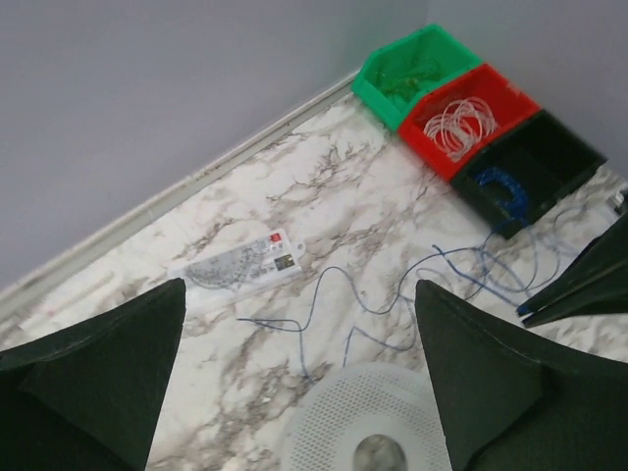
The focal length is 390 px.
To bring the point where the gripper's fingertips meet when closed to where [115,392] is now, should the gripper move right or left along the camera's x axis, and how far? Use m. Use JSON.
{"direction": "left", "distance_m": 0.044}

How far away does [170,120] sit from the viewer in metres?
0.516

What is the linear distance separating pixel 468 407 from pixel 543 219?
1.923ft

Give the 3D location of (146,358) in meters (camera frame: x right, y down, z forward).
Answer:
(-0.051, 0.035, 0.114)

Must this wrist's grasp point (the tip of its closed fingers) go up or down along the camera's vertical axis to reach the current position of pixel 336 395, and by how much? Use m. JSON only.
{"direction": "down", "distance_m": 0.147}

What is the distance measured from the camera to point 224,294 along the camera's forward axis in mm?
522

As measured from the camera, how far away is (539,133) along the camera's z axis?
602 mm

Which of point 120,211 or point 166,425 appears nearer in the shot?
point 166,425

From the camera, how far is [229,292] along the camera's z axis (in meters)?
0.523

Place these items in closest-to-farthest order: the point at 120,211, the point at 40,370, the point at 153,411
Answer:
the point at 40,370 < the point at 153,411 < the point at 120,211

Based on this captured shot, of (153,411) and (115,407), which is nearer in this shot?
(115,407)

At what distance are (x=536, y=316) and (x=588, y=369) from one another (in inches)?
6.86

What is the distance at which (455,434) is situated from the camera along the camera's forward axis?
0.107 meters

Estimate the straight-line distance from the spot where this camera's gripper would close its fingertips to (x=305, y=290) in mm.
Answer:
383

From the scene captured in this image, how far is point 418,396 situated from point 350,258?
0.690 feet

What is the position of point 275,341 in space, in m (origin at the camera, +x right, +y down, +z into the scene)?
(-0.054, 0.132, 0.498)

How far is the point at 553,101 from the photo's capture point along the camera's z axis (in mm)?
670

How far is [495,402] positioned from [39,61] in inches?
18.09

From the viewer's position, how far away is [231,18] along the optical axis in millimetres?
470

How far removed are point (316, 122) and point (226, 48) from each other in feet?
0.694

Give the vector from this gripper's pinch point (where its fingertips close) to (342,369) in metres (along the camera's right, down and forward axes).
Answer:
(0.035, 0.122, 0.271)

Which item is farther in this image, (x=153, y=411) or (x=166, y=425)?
(x=166, y=425)

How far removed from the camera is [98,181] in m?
0.505

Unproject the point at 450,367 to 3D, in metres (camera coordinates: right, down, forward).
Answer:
(0.038, 0.037, 0.110)

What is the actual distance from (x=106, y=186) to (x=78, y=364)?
0.510 metres

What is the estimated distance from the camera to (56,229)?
1.684ft

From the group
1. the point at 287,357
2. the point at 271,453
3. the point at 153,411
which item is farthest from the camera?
the point at 287,357
